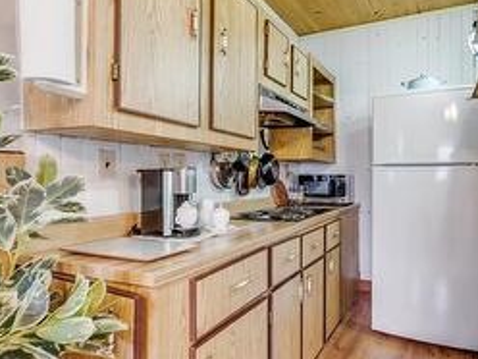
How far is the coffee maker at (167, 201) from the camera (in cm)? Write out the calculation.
Edges: (166, 167), (166, 236)
True size ≈ 27.5 cm
Size in the image = 236 − 167 = 69 px
Focal length ≈ 360 px
Depth = focal length × true size / size in the image = 360 × 27.5 / 69 = 143.5 cm
